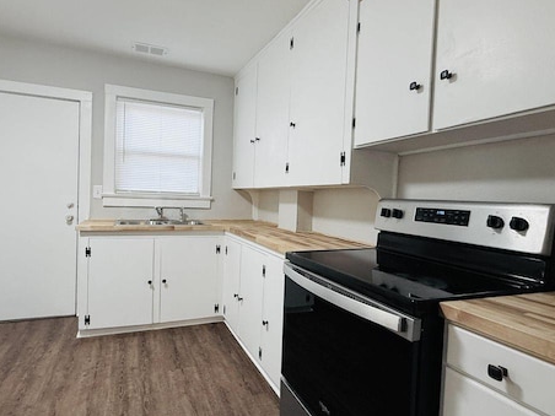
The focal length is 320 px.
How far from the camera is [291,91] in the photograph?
2.18 metres

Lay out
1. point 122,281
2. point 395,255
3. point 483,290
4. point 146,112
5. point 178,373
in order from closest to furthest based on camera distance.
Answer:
1. point 483,290
2. point 395,255
3. point 178,373
4. point 122,281
5. point 146,112

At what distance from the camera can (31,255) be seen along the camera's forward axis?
260 cm

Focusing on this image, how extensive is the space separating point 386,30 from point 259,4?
39.8 inches

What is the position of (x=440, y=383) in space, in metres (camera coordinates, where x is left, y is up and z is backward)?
(-0.42, -0.46, -0.88)

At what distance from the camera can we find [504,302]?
34.9 inches

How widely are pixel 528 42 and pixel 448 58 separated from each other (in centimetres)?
25

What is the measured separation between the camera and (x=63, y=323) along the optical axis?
2613 mm

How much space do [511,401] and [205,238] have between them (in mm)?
2275

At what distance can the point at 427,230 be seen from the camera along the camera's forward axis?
1353 mm

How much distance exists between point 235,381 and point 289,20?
240cm

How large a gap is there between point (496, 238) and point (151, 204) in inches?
108

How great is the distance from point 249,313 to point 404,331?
146 cm

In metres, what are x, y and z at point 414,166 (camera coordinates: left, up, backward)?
(-0.69, 0.21, -1.72)

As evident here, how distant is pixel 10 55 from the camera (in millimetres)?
2506

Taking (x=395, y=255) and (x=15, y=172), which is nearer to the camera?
(x=395, y=255)

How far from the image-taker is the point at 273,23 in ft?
7.51

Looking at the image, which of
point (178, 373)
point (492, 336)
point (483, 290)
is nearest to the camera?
point (492, 336)

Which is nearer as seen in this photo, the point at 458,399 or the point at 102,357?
the point at 458,399

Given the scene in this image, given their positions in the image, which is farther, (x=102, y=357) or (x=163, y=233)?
(x=163, y=233)

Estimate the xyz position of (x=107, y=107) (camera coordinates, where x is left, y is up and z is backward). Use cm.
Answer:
(157, 92, -282)

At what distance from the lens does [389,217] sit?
1.56m

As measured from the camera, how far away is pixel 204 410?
167 centimetres
